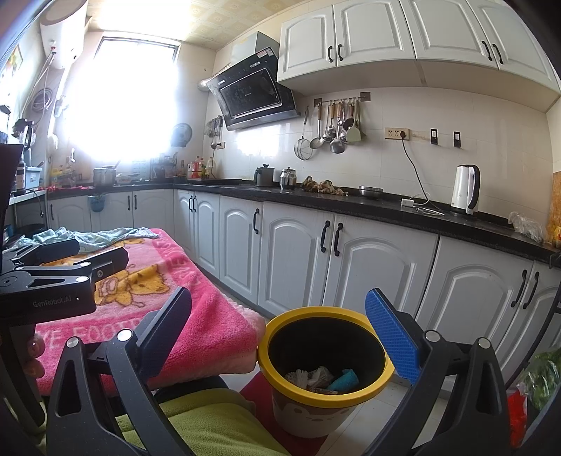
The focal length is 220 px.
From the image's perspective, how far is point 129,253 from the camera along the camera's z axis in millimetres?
576

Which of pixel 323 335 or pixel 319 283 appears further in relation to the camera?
pixel 319 283

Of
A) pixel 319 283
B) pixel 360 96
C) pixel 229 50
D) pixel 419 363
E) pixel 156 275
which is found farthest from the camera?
pixel 229 50

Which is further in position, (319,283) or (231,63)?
(231,63)

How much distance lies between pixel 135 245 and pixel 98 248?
0.15 m

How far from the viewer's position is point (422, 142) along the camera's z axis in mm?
944

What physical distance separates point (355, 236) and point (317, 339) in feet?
1.33

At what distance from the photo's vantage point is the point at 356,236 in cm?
74.2

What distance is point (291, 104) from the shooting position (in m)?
1.38

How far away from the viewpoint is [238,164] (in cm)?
204.3

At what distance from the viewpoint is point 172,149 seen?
2208 millimetres

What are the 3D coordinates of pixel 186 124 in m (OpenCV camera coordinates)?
(-1.129, -1.297, 2.235)

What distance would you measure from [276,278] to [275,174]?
3.149 ft

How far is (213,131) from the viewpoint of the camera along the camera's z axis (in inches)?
90.40

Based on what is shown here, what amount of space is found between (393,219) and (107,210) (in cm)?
197.5

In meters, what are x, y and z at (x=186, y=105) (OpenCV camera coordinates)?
(-1.155, -1.578, 2.193)

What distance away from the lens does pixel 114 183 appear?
59.09 inches
